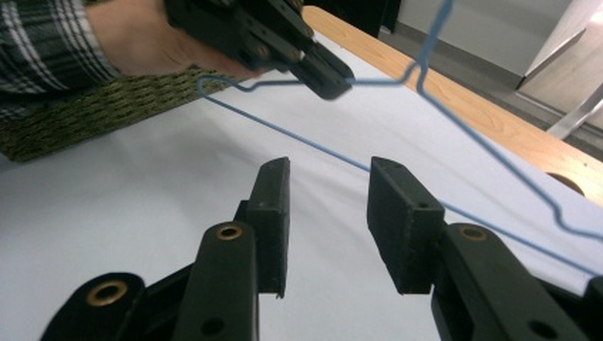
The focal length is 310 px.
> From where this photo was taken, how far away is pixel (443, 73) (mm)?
Looks like 1542mm.
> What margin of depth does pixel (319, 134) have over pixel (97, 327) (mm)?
My estimate is 320mm.
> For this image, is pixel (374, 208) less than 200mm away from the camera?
Yep.
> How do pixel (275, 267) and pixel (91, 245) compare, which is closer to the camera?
I'd say pixel (275, 267).
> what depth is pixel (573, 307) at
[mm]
Pixel (573, 307) sits about 60mm away.
